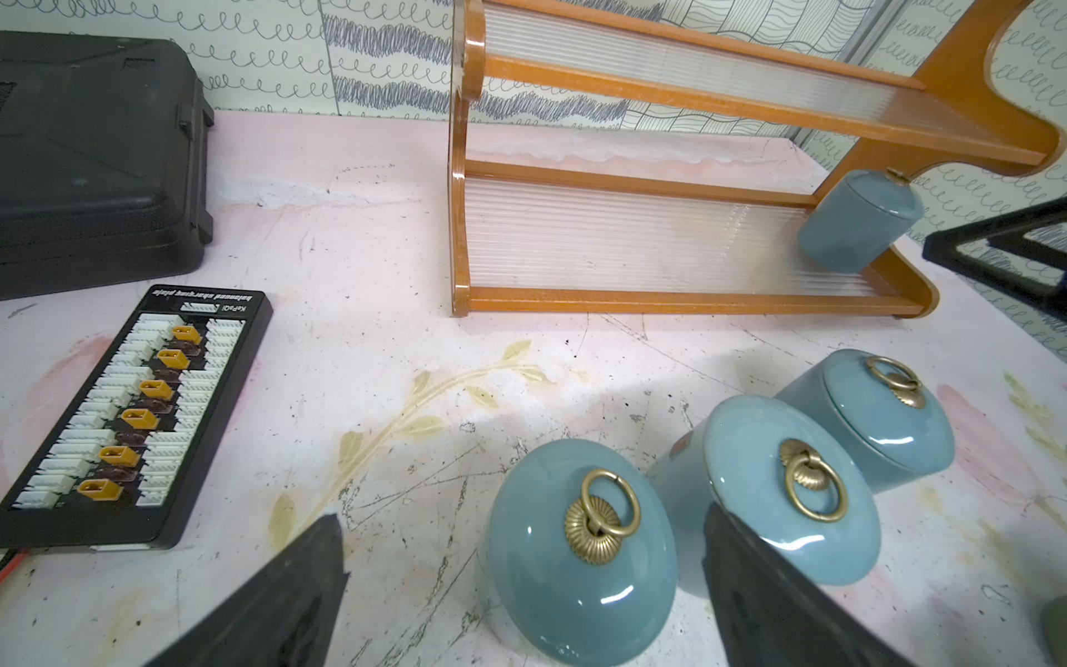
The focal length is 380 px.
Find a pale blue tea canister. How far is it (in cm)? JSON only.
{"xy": [576, 554], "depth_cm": 13.2}
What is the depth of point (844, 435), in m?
0.213
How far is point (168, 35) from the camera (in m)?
0.370
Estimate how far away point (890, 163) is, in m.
0.394
